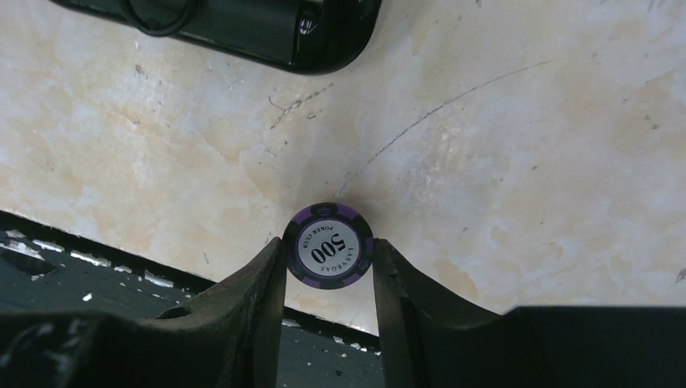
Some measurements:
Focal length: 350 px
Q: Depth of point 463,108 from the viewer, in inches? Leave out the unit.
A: 5.7
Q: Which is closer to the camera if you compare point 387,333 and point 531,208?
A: point 387,333
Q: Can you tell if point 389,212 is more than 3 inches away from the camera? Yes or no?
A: Yes.
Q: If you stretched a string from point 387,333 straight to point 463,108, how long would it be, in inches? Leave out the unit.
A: 3.8
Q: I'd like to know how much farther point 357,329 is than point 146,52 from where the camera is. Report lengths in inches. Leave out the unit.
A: 1.5
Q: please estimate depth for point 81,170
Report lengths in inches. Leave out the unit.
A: 6.2
